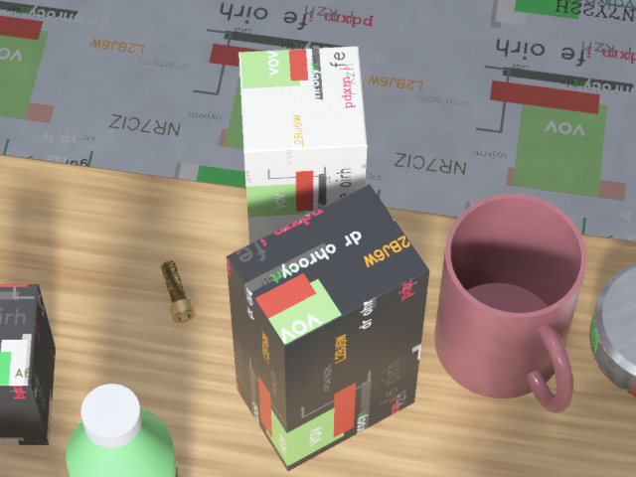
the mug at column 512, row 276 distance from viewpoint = 122cm
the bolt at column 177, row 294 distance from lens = 121cm
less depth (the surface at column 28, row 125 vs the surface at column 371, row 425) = the surface at column 371, row 425
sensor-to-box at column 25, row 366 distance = 110cm
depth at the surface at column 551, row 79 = 218cm
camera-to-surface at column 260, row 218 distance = 111cm
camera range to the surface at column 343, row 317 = 103cm
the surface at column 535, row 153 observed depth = 214cm
